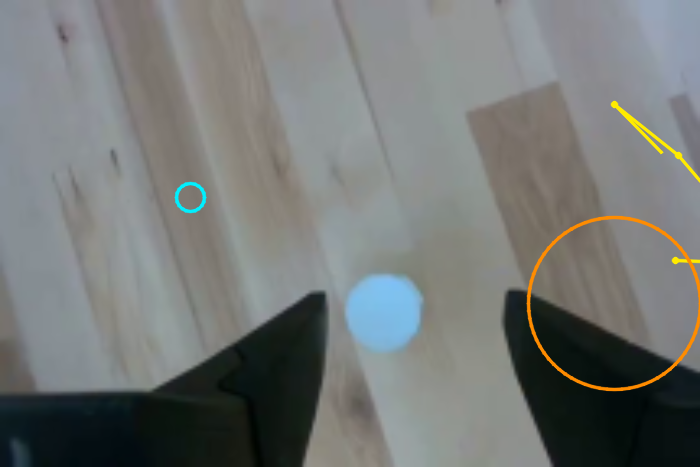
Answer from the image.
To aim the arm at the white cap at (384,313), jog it 0.008 m left and 0.019 m down.
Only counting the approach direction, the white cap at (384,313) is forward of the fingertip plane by 0.032 m.
